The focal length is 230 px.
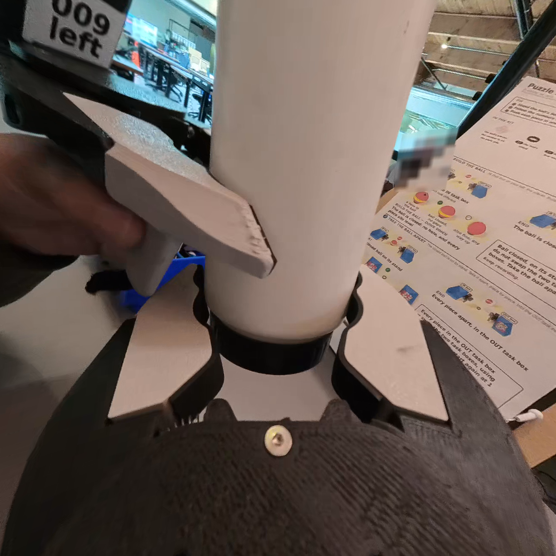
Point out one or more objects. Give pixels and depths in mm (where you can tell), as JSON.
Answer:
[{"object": "grey table", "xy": [45, 331], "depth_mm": 266}, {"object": "black cap", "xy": [270, 355], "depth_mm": 96}, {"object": "blue bin", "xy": [168, 270]}]

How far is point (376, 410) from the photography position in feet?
0.21

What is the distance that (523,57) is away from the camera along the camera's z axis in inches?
19.69

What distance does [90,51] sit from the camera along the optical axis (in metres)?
0.12

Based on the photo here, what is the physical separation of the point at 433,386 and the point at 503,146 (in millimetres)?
436

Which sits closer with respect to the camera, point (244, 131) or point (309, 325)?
point (244, 131)

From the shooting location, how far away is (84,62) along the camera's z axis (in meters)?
0.12

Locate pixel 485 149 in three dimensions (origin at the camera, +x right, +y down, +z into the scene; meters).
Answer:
(0.300, -0.186, 0.337)

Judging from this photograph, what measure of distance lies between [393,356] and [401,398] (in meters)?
0.01

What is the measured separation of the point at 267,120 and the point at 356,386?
80 mm

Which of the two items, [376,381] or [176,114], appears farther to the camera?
[176,114]

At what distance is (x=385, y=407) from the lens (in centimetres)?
6.1

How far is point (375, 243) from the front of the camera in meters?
0.36

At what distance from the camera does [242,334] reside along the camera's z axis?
0.308 ft

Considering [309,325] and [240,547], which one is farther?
[309,325]

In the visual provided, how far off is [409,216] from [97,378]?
39.9cm

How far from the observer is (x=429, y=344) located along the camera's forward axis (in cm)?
7.8

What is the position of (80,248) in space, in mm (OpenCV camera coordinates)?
(-113, -17, 134)
